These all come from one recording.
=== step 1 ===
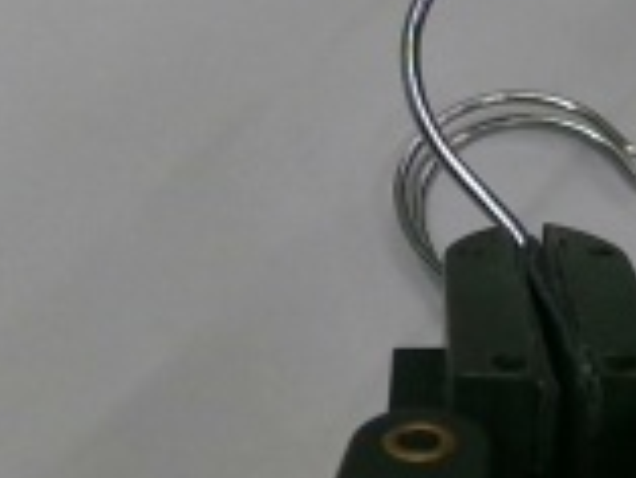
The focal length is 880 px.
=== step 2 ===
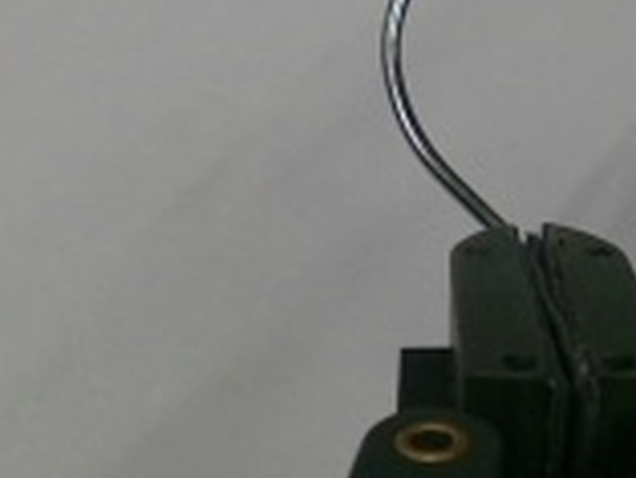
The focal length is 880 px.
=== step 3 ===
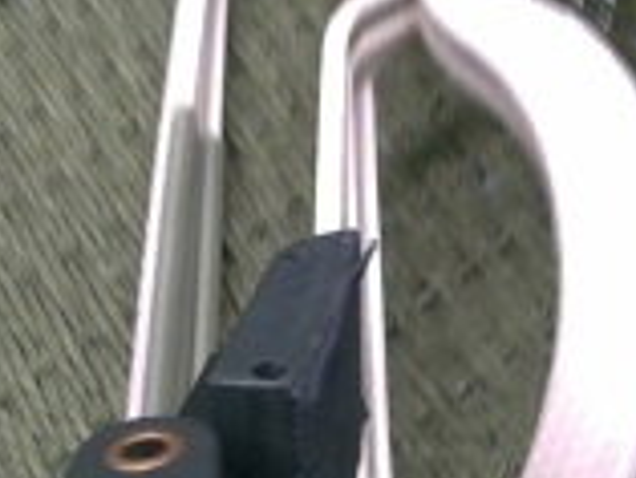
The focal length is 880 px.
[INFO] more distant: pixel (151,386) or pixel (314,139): pixel (314,139)
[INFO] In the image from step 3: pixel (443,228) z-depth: 22.9 cm
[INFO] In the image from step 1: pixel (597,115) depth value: 17.8 cm
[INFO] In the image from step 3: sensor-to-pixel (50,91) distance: 27.8 cm
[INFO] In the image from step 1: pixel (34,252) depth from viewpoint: 17.3 cm
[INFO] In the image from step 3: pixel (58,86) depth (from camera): 27.8 cm
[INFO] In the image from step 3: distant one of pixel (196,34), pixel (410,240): pixel (196,34)
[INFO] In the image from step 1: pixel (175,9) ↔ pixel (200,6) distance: 0.5 cm
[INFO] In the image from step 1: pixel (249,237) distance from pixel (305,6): 6.0 cm
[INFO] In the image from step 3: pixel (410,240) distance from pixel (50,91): 12.3 cm
